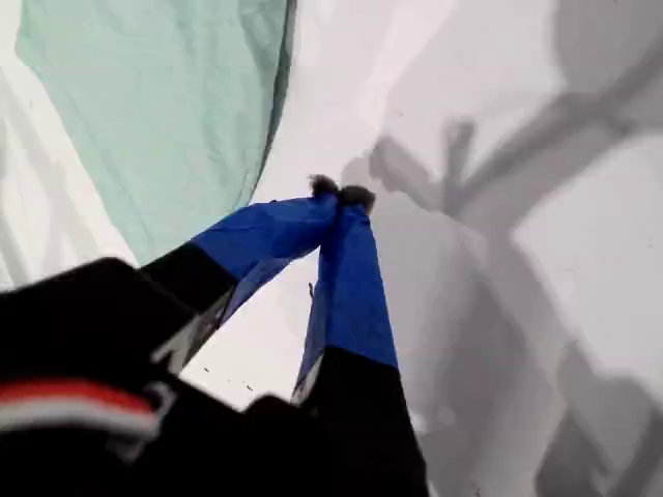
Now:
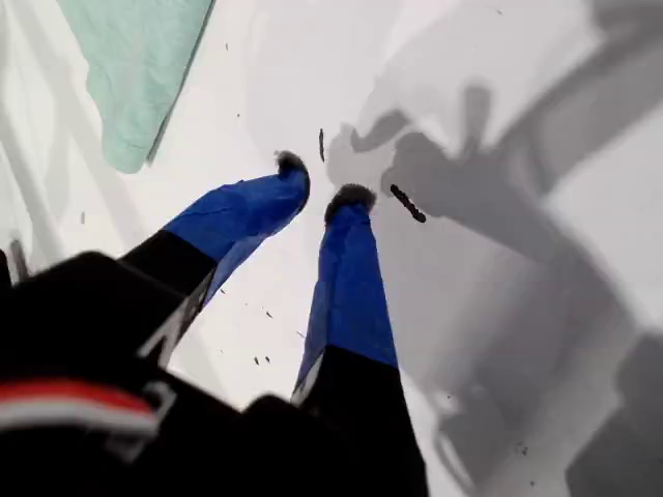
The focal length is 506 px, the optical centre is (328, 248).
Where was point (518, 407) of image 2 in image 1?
[477, 426]
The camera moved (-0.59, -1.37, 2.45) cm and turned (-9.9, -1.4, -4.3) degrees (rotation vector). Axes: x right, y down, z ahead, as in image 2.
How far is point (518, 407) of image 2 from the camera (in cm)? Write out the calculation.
Match in image 1: (477, 426)
Lens distortion: small
Without the rotation = (477, 426) rotated by (9.9, 1.4, 4.3) degrees = (473, 344)
Disparity in y = 344 − 407 = -63 px
Pixels from centre = 344 − 248 = 96 px
Depth = (focal length × move down − pixels from centre × move ahead) / disparity = (506 × (-1.37) − 96 × 2.45) / (-63) = (-693.22 − 235.2) / (-63) = -928.42 / (-63) = 14.7 cm
